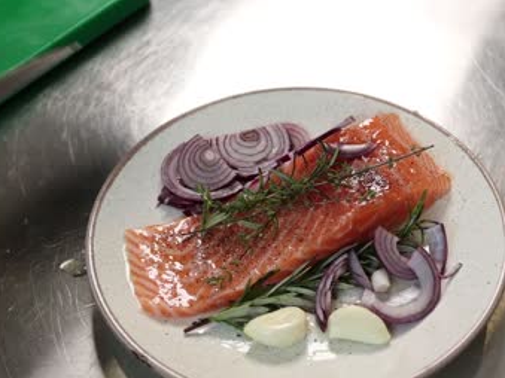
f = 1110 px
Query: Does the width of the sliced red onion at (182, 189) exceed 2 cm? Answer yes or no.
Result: yes
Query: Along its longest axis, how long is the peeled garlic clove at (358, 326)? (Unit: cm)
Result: 3.4
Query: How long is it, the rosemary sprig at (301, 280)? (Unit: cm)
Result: 15.3
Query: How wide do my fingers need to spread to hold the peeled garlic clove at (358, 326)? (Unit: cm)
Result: 1.9
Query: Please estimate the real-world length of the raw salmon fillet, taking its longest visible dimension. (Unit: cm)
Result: 19.2
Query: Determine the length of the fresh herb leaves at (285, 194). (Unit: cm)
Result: 15.3
